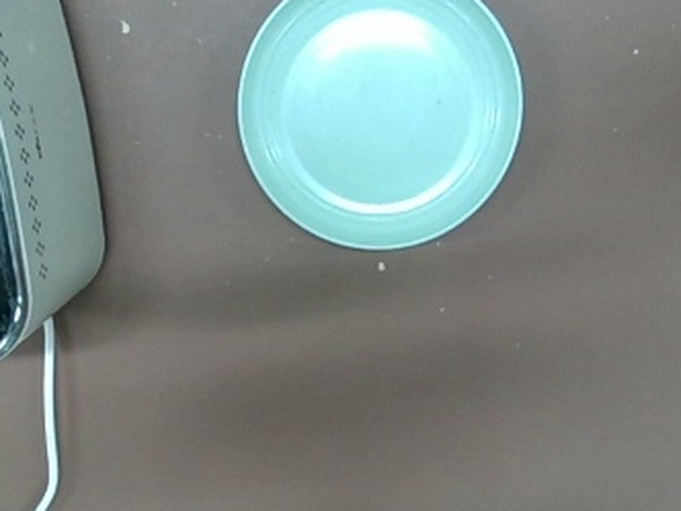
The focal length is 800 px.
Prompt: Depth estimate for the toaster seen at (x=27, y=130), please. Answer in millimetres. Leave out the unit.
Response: 443

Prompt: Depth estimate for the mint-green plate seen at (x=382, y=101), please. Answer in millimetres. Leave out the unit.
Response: 573

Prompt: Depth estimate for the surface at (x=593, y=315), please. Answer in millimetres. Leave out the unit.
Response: 616

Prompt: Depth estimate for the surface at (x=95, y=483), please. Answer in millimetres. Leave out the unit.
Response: 637

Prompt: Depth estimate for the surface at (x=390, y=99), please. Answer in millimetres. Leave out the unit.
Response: 572

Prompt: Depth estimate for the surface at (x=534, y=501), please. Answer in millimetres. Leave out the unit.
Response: 649

